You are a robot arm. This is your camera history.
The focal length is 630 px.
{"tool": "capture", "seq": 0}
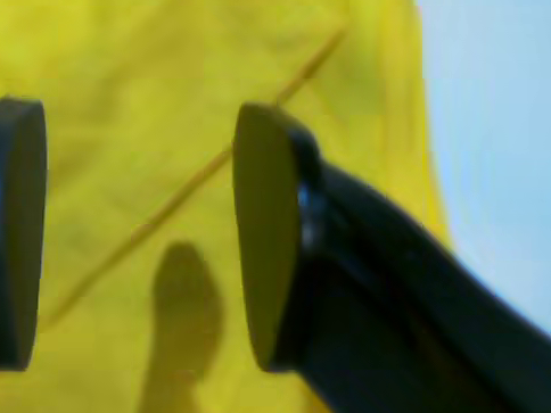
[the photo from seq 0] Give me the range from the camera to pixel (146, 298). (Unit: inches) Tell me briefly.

9.3 inches or so.

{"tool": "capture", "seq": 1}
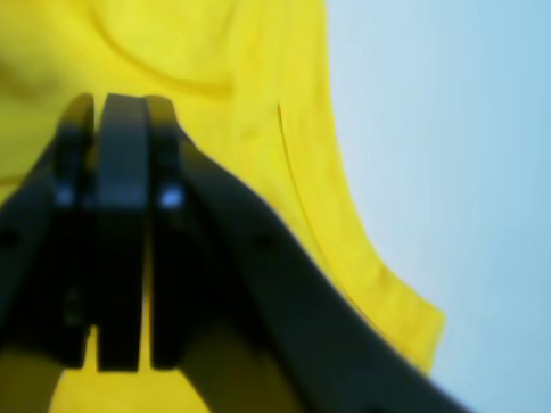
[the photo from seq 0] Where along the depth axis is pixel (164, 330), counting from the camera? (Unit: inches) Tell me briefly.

I'd estimate 9.2 inches.

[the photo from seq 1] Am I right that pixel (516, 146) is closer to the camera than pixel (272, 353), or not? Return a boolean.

False

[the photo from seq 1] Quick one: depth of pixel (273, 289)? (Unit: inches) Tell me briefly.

Pixel (273, 289) sits about 3.0 inches away.

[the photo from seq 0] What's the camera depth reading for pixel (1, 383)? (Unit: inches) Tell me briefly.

About 9.3 inches.

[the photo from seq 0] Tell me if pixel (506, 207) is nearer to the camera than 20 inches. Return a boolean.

True

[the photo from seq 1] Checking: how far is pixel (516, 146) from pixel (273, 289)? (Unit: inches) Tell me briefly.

They're about 7.0 inches apart.

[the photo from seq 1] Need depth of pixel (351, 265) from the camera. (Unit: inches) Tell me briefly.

The camera is 8.6 inches from pixel (351, 265).

